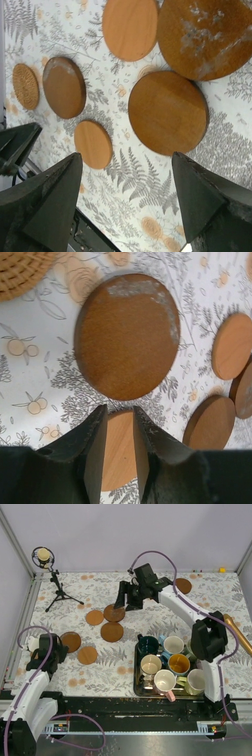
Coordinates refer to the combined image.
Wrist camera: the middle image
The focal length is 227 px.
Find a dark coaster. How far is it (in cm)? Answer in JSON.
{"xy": [126, 336], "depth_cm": 18.9}
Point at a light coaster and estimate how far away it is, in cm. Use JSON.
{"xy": [118, 446], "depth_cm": 22.6}
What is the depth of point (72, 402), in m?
0.190
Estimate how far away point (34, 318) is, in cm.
15.4
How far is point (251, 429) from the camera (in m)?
0.433
